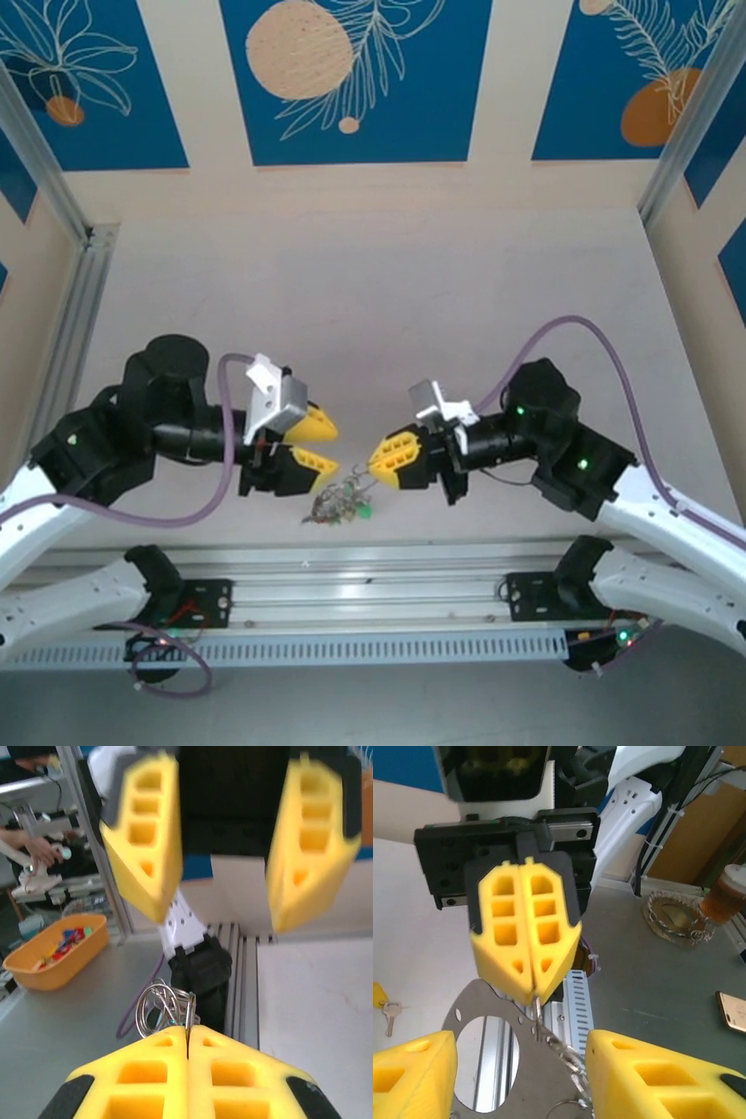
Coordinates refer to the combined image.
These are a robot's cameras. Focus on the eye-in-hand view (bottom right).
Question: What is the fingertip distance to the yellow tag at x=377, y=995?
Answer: 419 mm, roughly.

